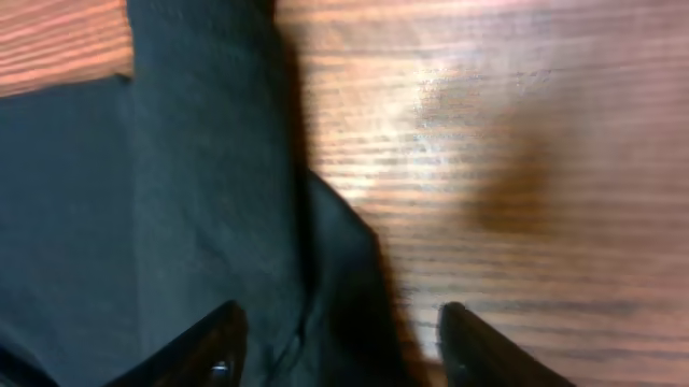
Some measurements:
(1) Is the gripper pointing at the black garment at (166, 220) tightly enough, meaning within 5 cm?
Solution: no
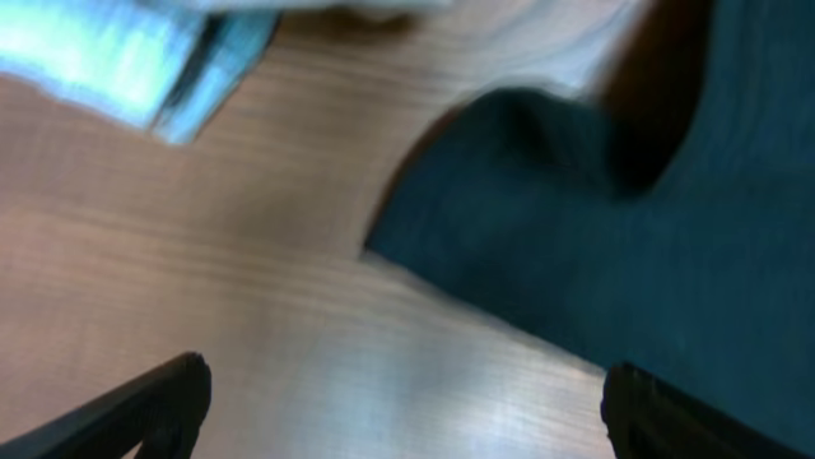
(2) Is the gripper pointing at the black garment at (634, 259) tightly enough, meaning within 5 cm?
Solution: no
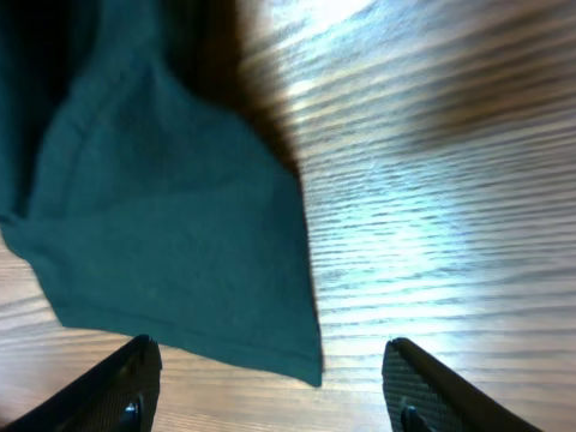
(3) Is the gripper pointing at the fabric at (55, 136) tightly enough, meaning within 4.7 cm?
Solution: no
